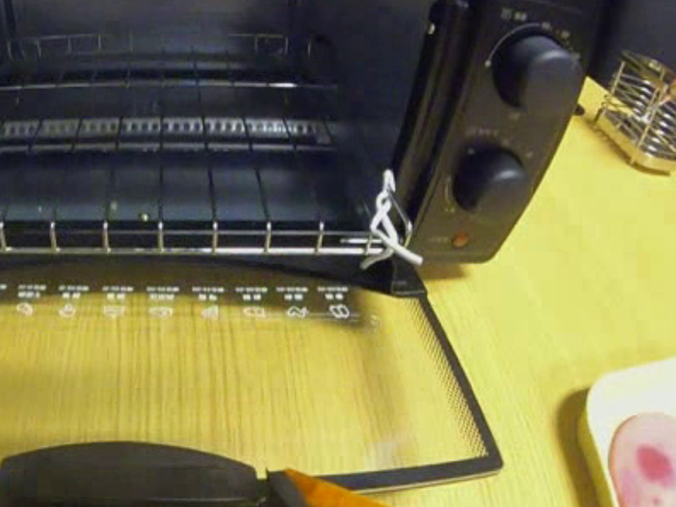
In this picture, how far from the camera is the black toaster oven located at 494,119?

24.8 cm

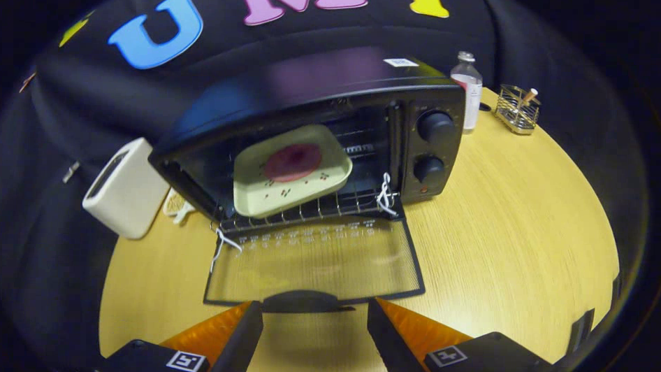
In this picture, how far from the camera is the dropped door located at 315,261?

27.9 cm

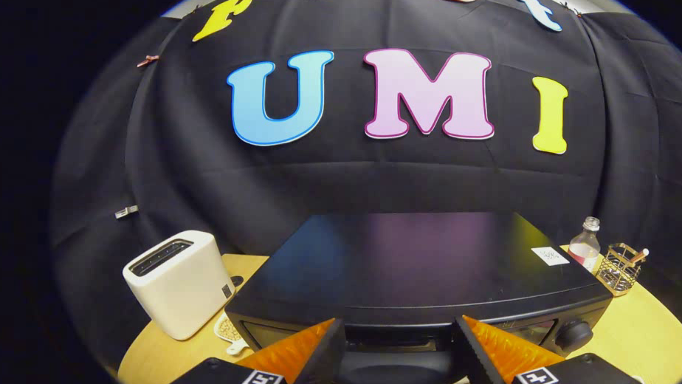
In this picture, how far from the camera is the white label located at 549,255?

16.6 cm

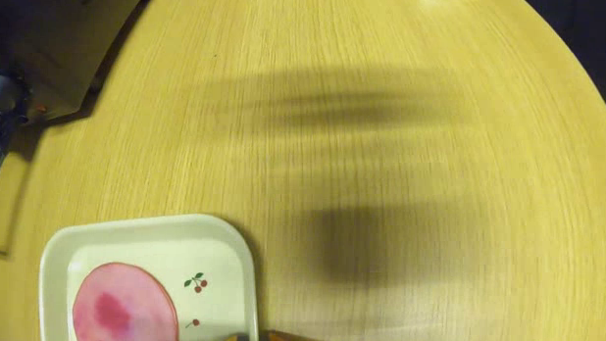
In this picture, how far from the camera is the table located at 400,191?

15.9 cm

